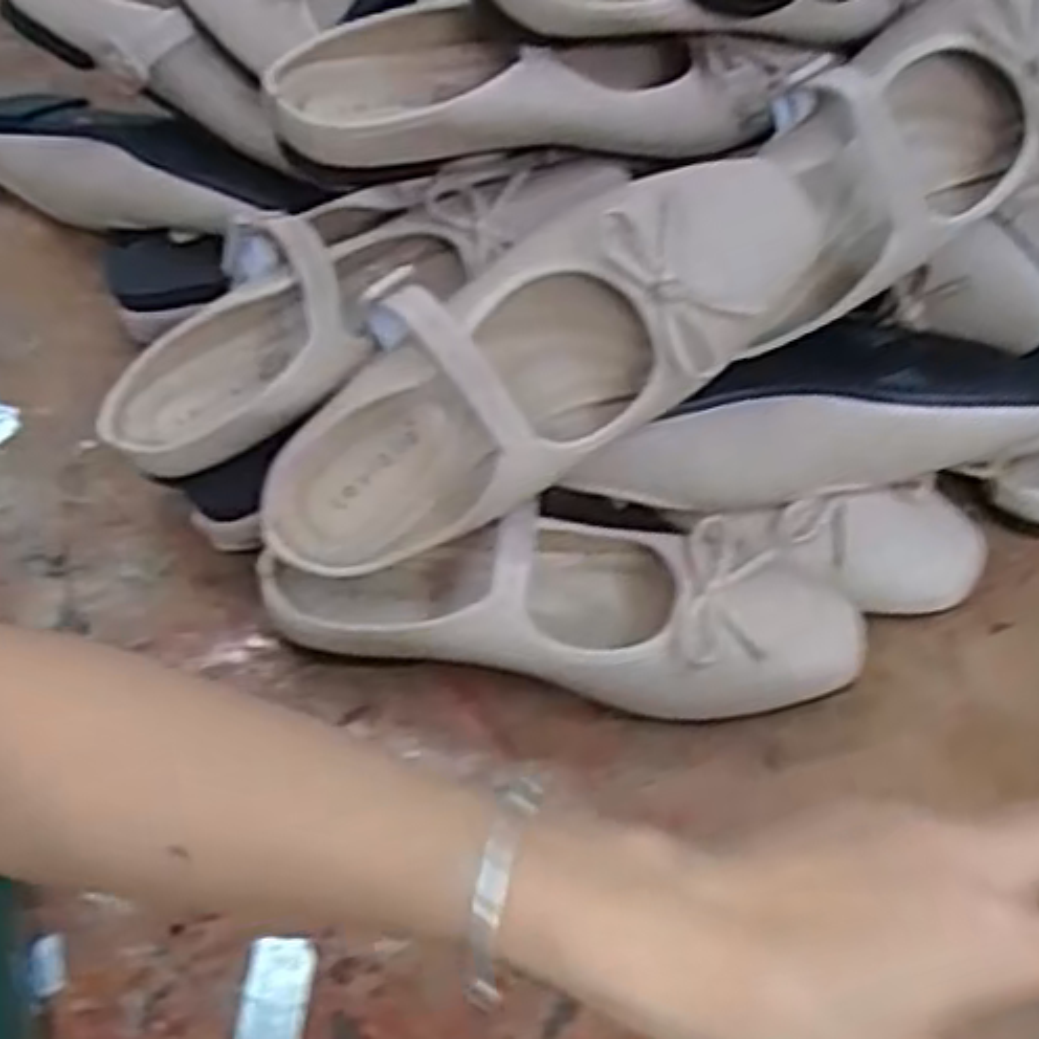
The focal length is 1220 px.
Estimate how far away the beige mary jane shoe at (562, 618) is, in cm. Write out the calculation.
Opposite edges: (263, 603), (864, 626)
True size across the view ≈ 25.5 cm
Size in pixels = √((864 - 263)² + (626 - 603)²) = 601 px
Depth = focal length × true size / size in pixels = 1220 × 25.5 / 601 = 51.8 cm
